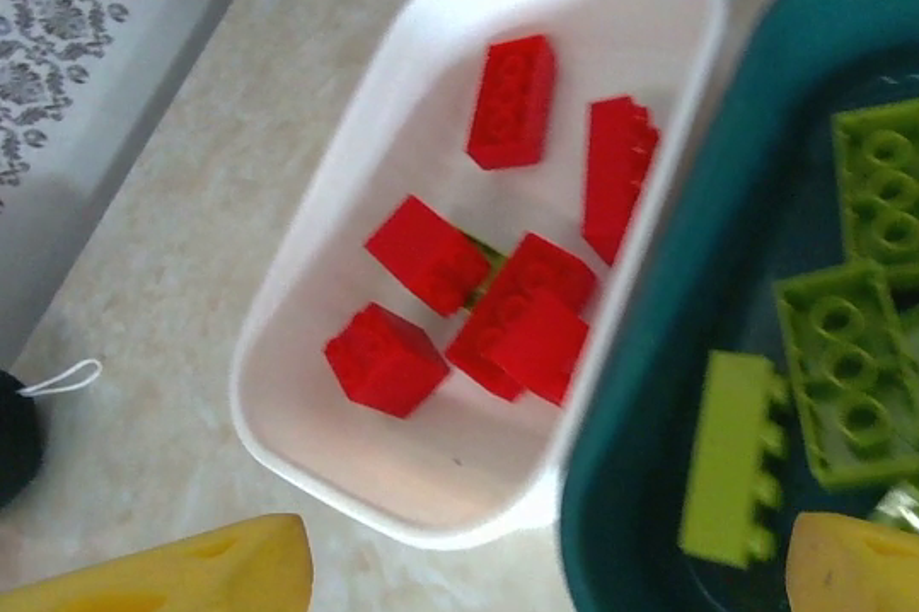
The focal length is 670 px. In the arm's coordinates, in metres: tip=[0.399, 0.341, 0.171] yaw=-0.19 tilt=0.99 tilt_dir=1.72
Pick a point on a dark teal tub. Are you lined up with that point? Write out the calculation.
Dark teal tub: pixel (682, 271)
Spot straight below the gripper: (760, 588)
Offset right in the picture ~ -0.001 m
Offset up in the picture ~ 0.092 m
Picture right, in the arm's axes = (cos(yaw), sin(yaw)) = (cos(-0.19), sin(-0.19)) = (0.982, -0.189)
Picture up, in the arm's axes = (-sin(yaw), cos(yaw)) = (0.189, 0.982)
Move = offset right * picture right + offset up * picture up = -0.001 * (0.982, -0.189) + 0.092 * (0.189, 0.982) = (0.016, 0.091) m
Goal = tip + move = (0.399, 0.341) + (0.016, 0.091) = (0.415, 0.432) m
Distance to move = sqrt(0.016**2 + 0.091**2) = 0.092 m
Lined up (within 0.02 m)? 0.092 >= 0.02, so no
